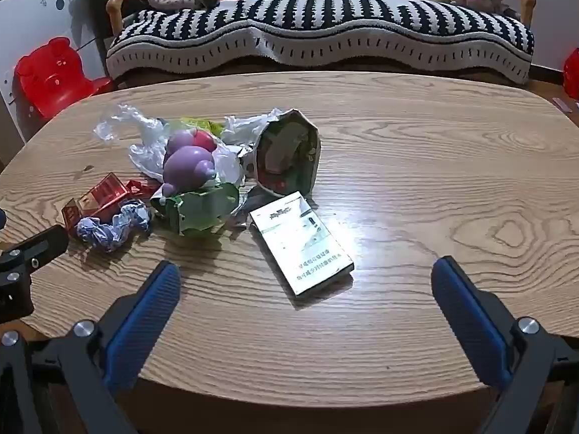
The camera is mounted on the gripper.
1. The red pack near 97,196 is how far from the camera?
0.314 m
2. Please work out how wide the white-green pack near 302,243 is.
0.056 m
